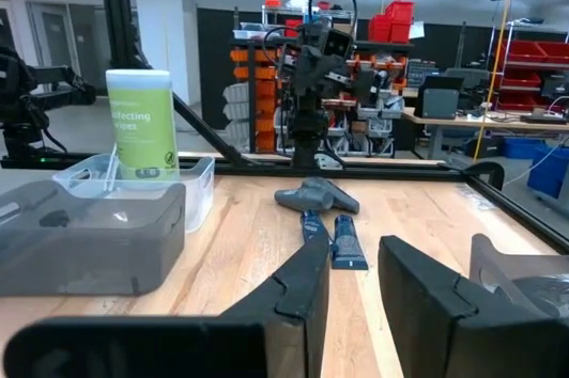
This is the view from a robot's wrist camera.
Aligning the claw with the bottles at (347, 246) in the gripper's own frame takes 2.6 centimetres to the right and 17.1 centimetres down.
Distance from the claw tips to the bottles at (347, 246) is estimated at 34.3 centimetres.
